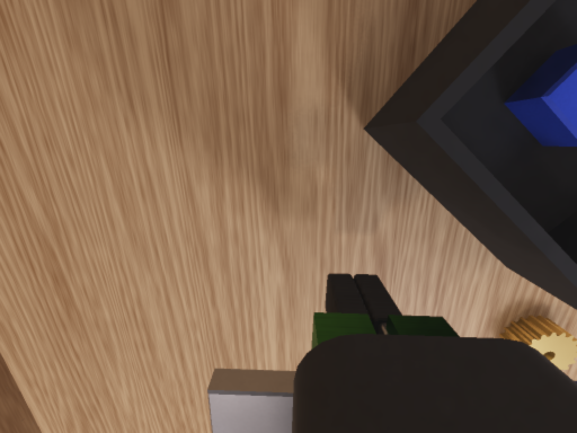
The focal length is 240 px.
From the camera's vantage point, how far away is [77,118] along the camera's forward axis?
11.3cm

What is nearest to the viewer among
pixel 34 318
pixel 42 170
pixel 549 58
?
pixel 549 58

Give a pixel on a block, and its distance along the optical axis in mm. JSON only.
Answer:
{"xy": [550, 100], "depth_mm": 87}

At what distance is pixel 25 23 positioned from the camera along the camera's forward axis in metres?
0.10

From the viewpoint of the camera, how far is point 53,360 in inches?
6.38

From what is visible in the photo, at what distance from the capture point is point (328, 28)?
0.10m

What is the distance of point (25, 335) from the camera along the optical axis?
15.6cm

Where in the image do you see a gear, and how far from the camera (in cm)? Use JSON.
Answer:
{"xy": [544, 338], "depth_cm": 13.0}

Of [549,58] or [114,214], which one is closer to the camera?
[549,58]

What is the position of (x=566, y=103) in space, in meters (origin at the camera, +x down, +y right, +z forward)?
(-0.041, 0.101, 0.087)

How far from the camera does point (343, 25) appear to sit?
9.9cm

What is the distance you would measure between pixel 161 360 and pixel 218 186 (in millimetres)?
128

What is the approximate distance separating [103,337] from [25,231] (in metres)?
0.08

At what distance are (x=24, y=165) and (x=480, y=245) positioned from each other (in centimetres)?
24.1

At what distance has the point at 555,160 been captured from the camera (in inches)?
4.37

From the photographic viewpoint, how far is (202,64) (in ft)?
0.34

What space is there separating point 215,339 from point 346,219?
0.371 ft

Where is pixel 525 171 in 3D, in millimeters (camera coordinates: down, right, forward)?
(-21, 112, 113)

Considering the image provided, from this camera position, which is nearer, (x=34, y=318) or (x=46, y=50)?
(x=46, y=50)
